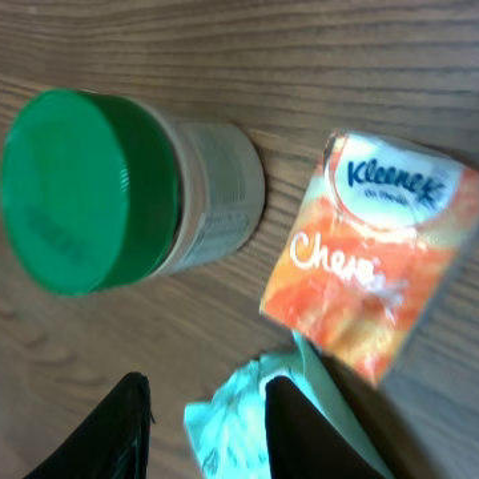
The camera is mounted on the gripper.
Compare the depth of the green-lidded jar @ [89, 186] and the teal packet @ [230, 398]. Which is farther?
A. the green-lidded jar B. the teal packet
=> B
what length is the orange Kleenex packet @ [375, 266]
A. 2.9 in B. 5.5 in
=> A
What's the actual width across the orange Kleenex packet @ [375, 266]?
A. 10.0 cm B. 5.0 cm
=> B
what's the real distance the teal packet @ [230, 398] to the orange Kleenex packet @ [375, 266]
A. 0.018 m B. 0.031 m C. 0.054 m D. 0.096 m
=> D
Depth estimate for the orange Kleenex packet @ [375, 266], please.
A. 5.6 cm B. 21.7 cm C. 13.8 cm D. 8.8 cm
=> C
